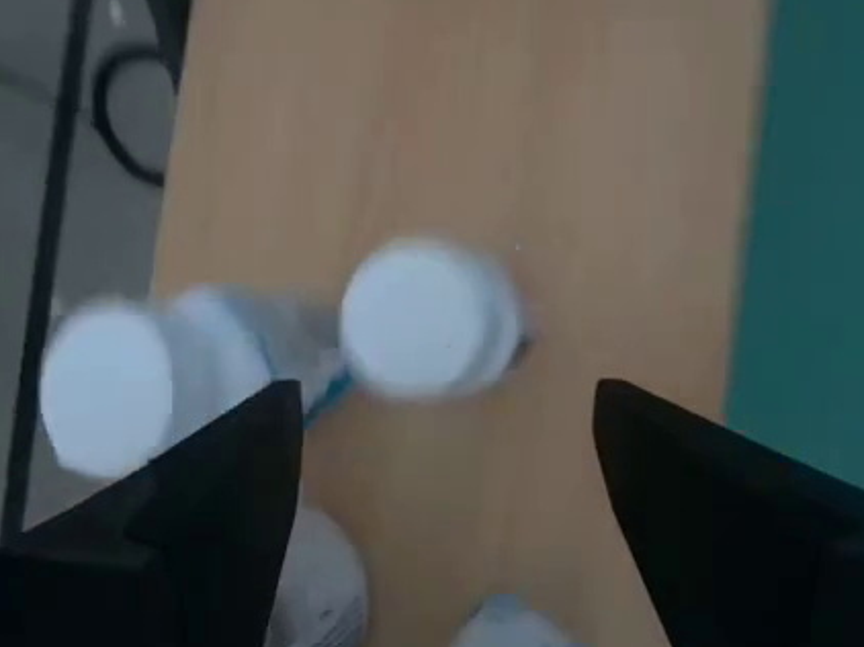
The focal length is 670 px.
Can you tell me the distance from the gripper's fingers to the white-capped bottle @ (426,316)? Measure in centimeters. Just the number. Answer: 4.2
